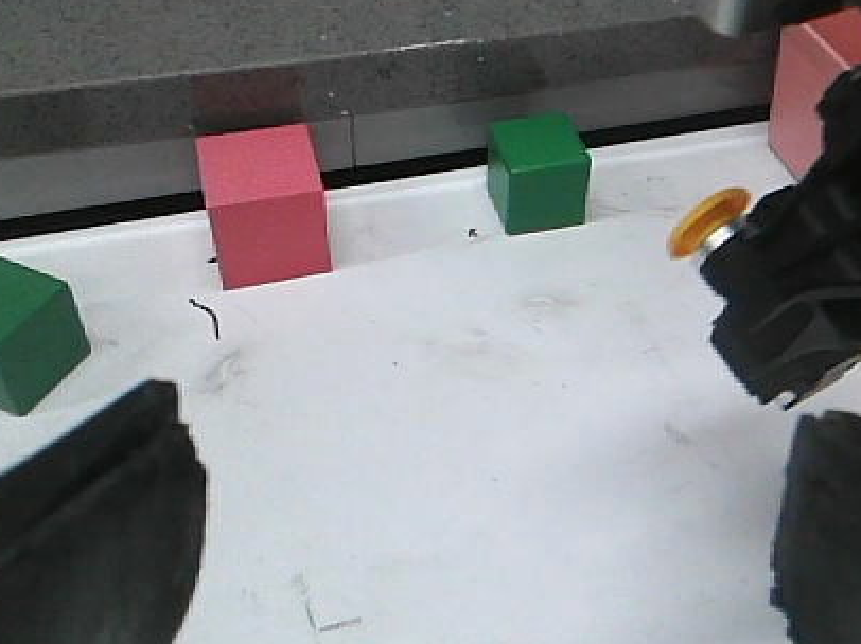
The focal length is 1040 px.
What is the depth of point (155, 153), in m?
0.583
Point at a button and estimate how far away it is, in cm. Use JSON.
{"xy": [707, 221], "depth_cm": 37.0}
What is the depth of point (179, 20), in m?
0.590
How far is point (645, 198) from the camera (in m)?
0.635
